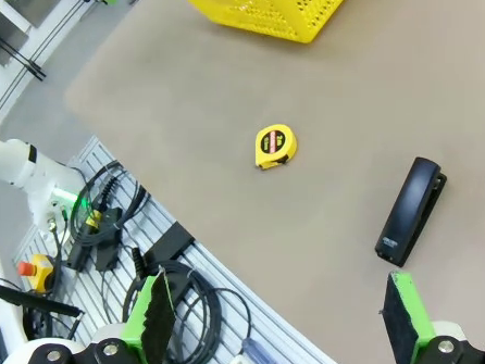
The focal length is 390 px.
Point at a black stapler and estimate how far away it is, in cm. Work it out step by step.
Location: (423, 185)
Endpoints: (386, 258), (434, 162)
Apparent span = sqrt((434 - 386)^2 + (258 - 162)^2) = 107 px
True span: about 11.3 cm
Distance = focal length * true span / apparent span = 390 * 11.3 / 107 = 41.2 cm
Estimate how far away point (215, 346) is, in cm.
61.5
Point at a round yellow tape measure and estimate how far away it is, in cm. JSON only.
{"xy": [276, 141], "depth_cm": 54.8}
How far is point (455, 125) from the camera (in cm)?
45.5
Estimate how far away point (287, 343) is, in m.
0.57
